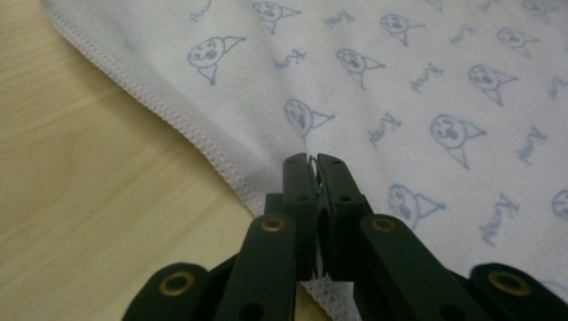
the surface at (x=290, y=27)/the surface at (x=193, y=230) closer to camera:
surface at (x=193, y=230)
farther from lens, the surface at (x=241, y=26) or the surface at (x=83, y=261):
surface at (x=241, y=26)
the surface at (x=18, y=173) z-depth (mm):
106
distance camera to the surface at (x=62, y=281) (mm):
92
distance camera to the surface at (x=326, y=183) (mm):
86
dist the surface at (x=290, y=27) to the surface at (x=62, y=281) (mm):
154
